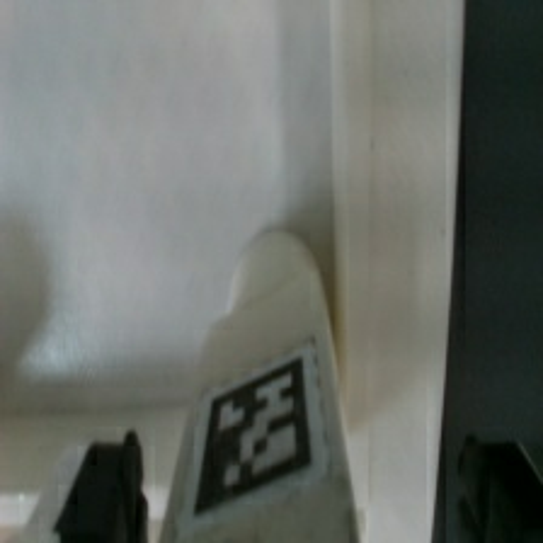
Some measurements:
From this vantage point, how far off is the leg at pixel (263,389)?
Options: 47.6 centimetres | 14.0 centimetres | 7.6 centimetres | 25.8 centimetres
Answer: 7.6 centimetres
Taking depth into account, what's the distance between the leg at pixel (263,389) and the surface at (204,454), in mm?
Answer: 13 millimetres
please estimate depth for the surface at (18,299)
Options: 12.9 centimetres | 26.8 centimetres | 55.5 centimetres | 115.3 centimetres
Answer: 12.9 centimetres
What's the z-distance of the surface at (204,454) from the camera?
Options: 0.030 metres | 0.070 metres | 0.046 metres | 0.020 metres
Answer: 0.070 metres
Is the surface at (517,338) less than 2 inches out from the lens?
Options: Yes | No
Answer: No
